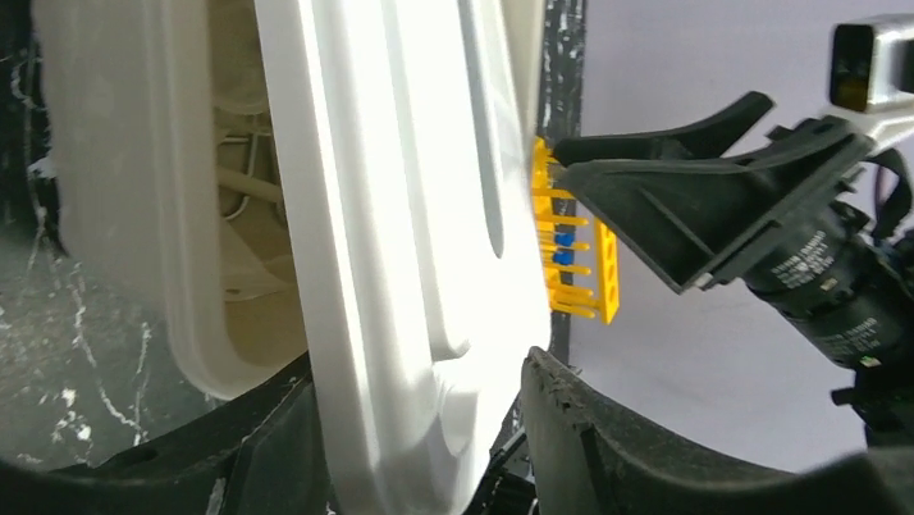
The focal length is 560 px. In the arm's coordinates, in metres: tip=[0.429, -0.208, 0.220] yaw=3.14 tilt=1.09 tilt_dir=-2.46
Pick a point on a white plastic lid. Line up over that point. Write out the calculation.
White plastic lid: pixel (401, 138)
Where the gripper would land: (429, 345)
Gap right in the picture ~ -0.010 m
Gap up in the picture ~ 0.054 m
Picture right, in the arm's axes = (cos(yaw), sin(yaw)) = (cos(3.14), sin(3.14)) = (-1.000, 0.002)
Picture up, in the arm's axes = (-sin(yaw), cos(yaw)) = (-0.002, -1.000)
Move = gap right * picture right + gap up * picture up = -0.010 * (-1.000, 0.002) + 0.054 * (-0.002, -1.000) = (0.010, -0.054) m
New position = tip + move = (0.429, -0.208) + (0.010, -0.054) = (0.439, -0.262) m
Length of the move = sqrt(0.010**2 + (-0.054)**2) = 0.055 m
Lined up before the move (within 0.02 m)? 0.055 >= 0.02, so no
